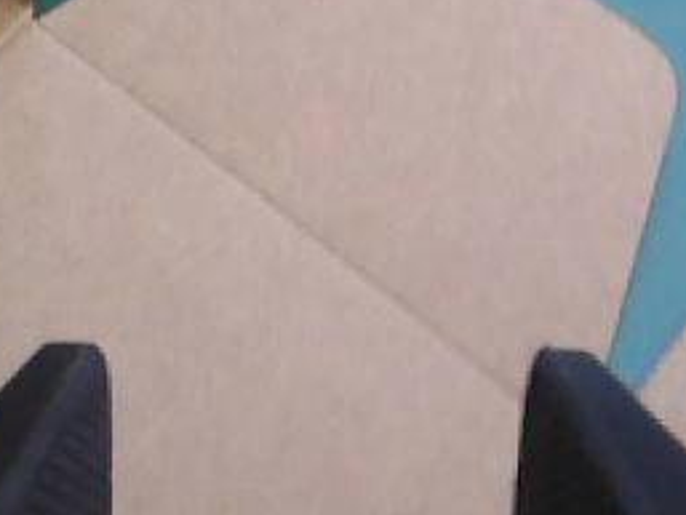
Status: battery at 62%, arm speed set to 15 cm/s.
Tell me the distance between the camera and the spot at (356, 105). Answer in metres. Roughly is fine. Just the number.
0.37
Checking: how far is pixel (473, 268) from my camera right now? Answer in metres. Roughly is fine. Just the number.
0.35
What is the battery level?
62%
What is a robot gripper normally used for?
It is used to grasp, hold and move objects.
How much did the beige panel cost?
Can't tell from the photo.
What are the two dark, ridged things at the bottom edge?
The gripper's fingers.
